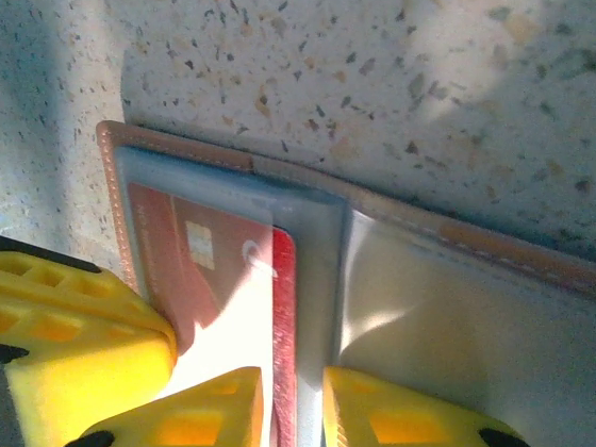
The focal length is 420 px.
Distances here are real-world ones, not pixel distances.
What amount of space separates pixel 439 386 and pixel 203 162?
7.1cm

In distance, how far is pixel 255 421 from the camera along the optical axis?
77mm

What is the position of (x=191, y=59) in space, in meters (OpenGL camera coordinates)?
(-0.024, 0.037, -0.094)

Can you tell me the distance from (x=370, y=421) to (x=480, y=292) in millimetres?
28

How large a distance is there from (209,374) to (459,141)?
0.091 m

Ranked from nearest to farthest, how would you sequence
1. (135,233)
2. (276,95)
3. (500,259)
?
(500,259) < (276,95) < (135,233)

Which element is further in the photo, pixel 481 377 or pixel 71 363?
pixel 71 363

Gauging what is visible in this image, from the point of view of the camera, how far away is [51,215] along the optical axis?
0.184 m

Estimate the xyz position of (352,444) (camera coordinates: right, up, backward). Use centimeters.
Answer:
(0.8, -3.2, -5.9)

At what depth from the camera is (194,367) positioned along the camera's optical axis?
12.1 cm

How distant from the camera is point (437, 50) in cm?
6.2

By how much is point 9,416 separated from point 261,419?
54 millimetres

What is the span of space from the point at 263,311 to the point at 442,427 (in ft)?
0.137

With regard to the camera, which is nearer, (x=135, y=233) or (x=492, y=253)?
(x=492, y=253)

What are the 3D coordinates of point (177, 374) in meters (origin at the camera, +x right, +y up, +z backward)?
(-0.038, -0.048, -0.129)

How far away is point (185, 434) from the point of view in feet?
0.231

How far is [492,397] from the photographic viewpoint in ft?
0.226

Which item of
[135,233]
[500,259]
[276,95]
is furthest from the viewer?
[135,233]

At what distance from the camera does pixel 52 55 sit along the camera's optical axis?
0.438 ft

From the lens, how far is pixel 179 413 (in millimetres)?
69

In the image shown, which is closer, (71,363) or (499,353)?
(499,353)

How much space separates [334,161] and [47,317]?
0.081m

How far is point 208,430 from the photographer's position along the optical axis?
70mm
